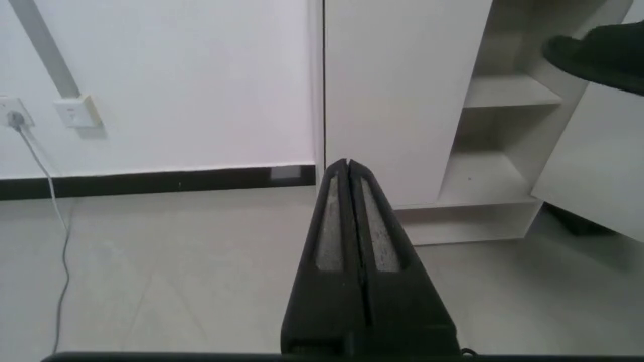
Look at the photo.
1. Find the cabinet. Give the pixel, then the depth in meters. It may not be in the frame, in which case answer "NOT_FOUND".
(x=403, y=91), 0.430 m
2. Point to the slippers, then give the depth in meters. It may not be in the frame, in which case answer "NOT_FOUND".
NOT_FOUND
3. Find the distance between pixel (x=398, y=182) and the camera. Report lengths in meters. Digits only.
0.530
